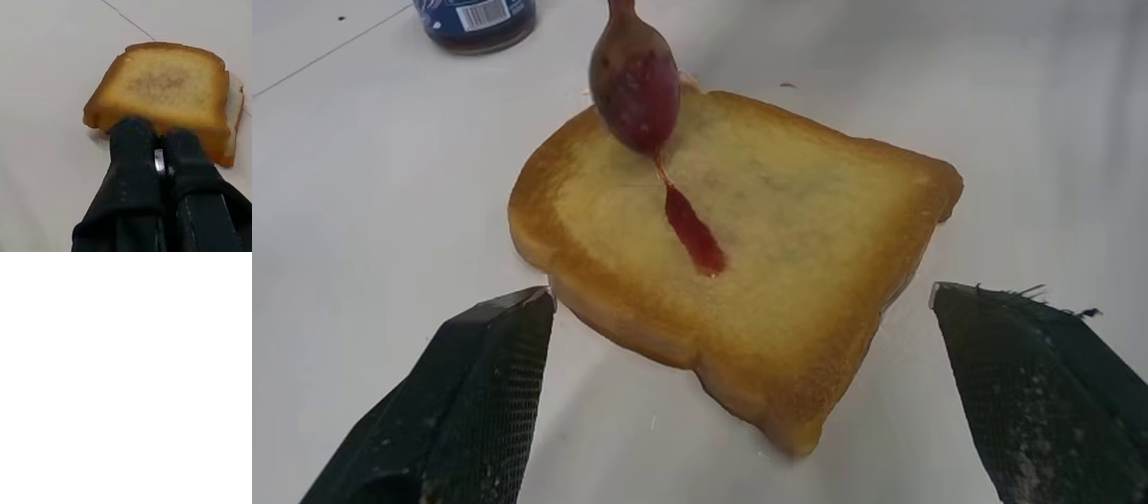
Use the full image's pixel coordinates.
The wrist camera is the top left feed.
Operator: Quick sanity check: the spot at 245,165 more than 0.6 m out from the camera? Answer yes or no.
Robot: no
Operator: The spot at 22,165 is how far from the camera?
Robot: The spot at 22,165 appears at a camera distance of 0.301 m.
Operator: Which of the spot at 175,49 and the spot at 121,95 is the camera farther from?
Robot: Out of the spot at 175,49 and the spot at 121,95, the one further from the camera is the spot at 175,49.
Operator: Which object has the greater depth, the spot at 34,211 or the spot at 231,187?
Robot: Looking at the spot at 34,211 and the spot at 231,187, the one further back is the spot at 34,211.
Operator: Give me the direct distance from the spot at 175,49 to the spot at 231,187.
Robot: Going straight from the spot at 175,49 to the spot at 231,187 covers 0.341 m.
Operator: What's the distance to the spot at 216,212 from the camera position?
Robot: The z-distance from the camera to the spot at 216,212 is 0.065 m.
